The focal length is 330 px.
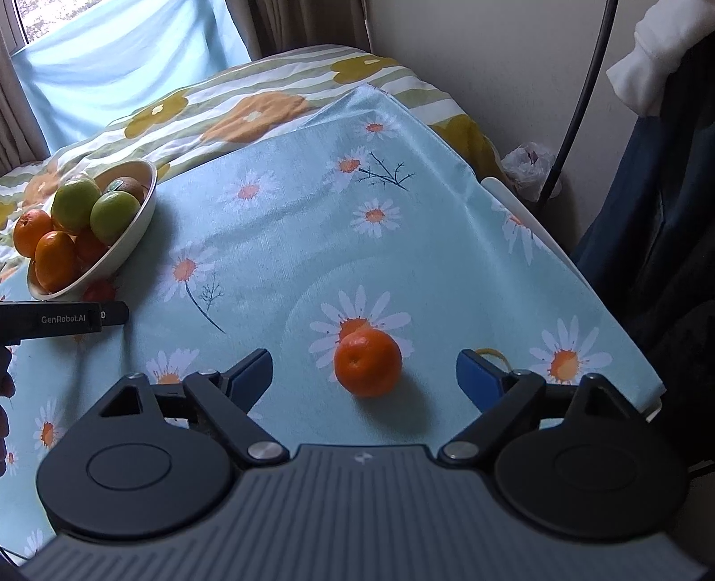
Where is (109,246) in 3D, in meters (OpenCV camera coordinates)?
(-0.253, -0.028, 0.264)

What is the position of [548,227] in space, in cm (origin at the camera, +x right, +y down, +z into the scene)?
(49.5, -12.5, 77.9)

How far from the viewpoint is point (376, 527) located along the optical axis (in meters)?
0.039

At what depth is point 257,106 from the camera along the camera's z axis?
79.1cm

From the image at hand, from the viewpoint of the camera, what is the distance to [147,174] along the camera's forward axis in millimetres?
301

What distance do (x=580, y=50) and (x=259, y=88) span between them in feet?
2.900

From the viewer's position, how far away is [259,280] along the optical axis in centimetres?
23.7

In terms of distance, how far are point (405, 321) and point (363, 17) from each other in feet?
4.800

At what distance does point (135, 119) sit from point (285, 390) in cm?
121.6

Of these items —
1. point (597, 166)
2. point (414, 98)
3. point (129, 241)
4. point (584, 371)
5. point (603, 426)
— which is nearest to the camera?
point (603, 426)

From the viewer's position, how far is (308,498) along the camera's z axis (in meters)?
0.044

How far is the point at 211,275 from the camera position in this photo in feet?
0.803

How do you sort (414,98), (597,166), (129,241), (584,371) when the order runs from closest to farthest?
(584,371), (129,241), (597,166), (414,98)

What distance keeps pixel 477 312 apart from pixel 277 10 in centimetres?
148.9

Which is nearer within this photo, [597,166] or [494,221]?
[494,221]

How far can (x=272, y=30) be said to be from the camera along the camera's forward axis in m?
1.136

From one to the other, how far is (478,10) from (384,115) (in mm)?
627

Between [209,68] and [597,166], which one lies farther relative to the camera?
[209,68]

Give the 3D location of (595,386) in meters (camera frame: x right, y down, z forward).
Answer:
(0.065, 0.031, 0.072)

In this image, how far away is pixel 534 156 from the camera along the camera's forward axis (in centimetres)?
69.4

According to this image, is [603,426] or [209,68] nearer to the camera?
[603,426]

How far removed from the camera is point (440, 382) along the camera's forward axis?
0.181 meters

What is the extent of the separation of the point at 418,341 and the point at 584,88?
452mm
